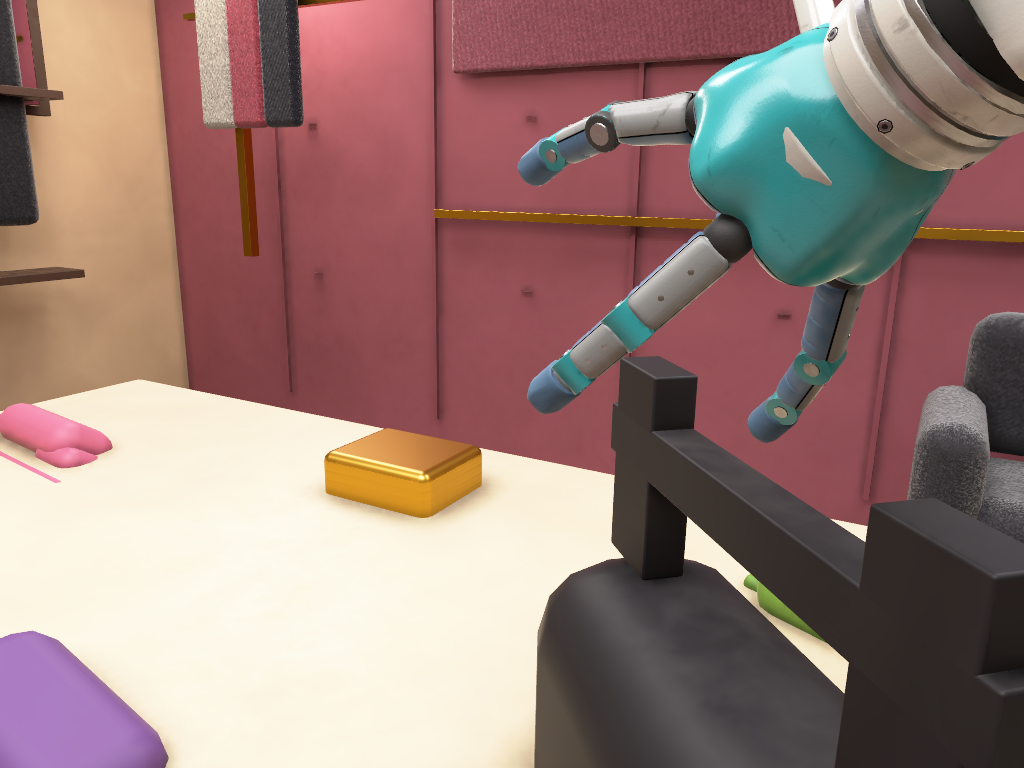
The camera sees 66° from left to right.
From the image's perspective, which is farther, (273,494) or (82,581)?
(273,494)

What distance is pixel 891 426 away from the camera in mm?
2363

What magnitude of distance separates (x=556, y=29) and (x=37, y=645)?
2.406m

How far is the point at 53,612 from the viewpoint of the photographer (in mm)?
793

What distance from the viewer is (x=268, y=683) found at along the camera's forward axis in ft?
2.254

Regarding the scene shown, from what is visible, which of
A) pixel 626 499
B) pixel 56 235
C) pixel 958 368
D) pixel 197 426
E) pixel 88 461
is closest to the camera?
pixel 626 499

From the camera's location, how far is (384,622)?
0.784 m

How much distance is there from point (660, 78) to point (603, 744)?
7.832 ft

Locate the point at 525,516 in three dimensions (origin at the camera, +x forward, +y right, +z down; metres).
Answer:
(1.037, 0.018, 0.174)

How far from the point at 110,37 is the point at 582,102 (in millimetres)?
2117

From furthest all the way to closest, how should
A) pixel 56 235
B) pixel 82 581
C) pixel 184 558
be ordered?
pixel 56 235 > pixel 184 558 > pixel 82 581

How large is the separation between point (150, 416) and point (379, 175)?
1864 millimetres

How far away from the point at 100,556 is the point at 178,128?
3.156 meters

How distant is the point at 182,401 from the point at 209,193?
91.41 inches

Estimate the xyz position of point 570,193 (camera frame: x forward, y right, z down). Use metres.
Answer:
(2.708, 0.201, -0.654)

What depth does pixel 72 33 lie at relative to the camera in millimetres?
3184

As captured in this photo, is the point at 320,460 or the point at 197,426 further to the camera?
the point at 197,426

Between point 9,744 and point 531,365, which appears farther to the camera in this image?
point 531,365

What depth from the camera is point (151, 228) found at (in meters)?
3.613

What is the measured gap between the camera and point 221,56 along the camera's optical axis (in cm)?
270.9

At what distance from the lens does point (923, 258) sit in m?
2.228

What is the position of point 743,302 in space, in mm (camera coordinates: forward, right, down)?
(2499, 733, -258)

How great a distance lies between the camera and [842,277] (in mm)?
258
